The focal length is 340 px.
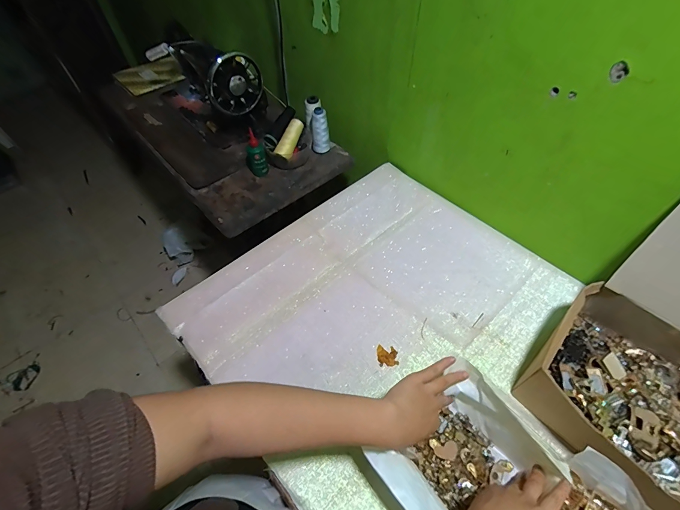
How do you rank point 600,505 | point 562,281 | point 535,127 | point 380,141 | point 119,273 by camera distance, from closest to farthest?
point 600,505 → point 535,127 → point 562,281 → point 380,141 → point 119,273

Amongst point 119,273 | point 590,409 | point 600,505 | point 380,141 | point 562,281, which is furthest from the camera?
point 119,273

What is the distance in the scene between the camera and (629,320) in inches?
21.02

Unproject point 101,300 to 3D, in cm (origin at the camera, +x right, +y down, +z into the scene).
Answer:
(-102.1, 19.6, 145.0)

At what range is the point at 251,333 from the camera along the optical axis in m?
0.596

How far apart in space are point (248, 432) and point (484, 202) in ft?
2.014

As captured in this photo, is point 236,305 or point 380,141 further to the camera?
point 380,141

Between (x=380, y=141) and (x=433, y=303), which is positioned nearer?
(x=433, y=303)

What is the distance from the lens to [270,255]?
68.6cm

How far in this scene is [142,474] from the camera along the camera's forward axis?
0.753 feet

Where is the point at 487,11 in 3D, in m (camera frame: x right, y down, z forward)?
(0.215, -0.358, 0.497)

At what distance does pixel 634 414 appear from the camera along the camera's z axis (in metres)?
0.444

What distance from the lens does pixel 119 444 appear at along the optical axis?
22.1cm

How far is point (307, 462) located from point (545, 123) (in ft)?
2.023

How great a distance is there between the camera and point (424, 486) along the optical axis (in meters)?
0.388

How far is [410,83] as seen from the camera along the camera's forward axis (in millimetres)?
663

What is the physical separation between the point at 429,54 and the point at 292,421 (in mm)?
621

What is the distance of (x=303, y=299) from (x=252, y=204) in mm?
282

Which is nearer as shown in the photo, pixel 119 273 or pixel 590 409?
pixel 590 409

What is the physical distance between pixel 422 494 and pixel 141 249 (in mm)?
1642

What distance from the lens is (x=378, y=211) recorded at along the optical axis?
2.461ft

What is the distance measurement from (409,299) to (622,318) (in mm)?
336

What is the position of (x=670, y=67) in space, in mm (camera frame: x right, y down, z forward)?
(380, -215, 389)
